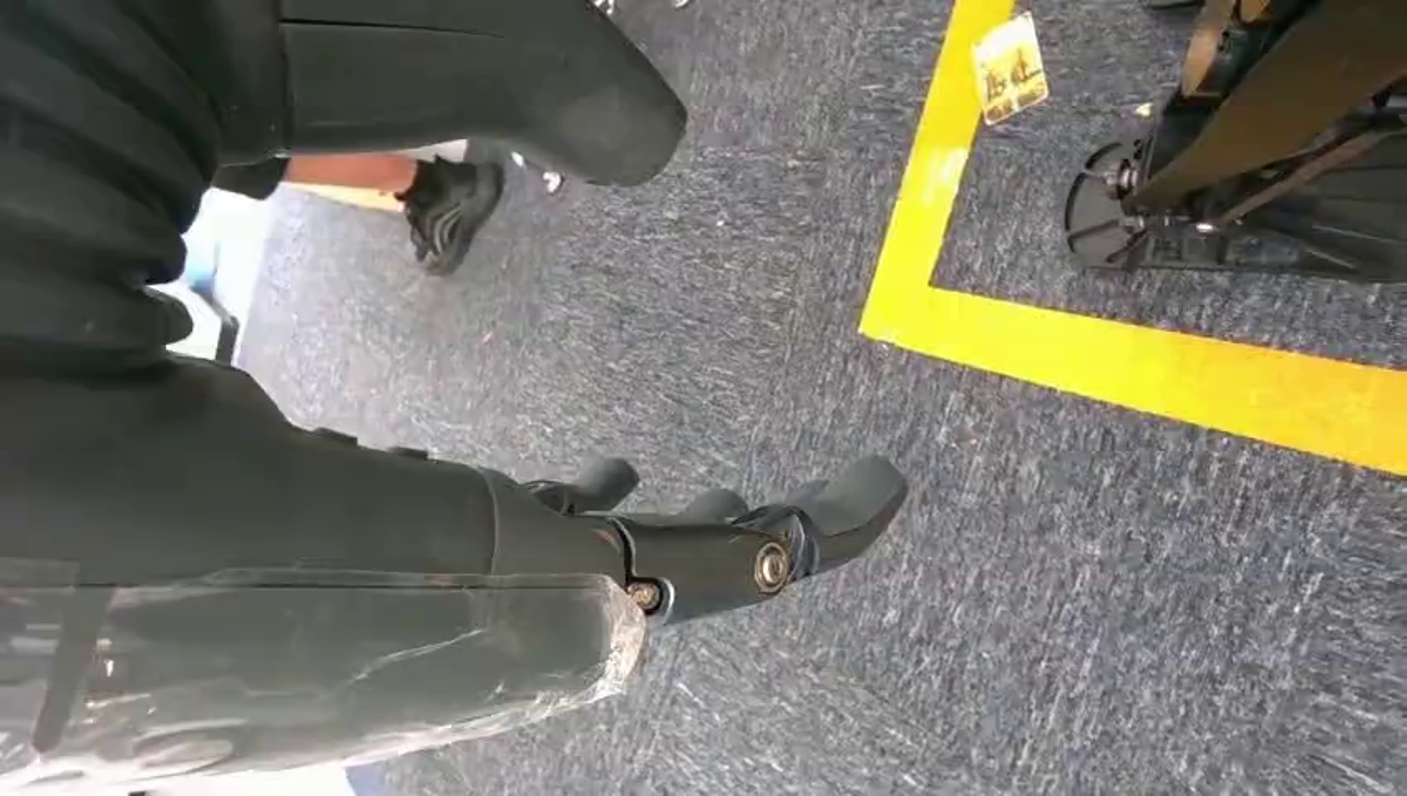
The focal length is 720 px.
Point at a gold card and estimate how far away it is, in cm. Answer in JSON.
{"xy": [1012, 87], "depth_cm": 65.2}
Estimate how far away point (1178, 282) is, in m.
0.535
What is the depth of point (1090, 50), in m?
0.607
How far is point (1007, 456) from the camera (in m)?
0.612
